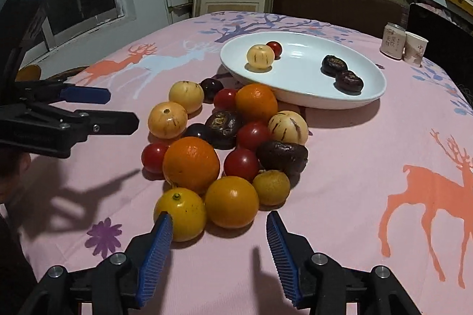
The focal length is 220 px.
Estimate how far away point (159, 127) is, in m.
0.21
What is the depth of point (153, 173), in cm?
20.0
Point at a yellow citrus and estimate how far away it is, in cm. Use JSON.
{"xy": [180, 214], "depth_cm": 13.4}
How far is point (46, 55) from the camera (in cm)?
87.4
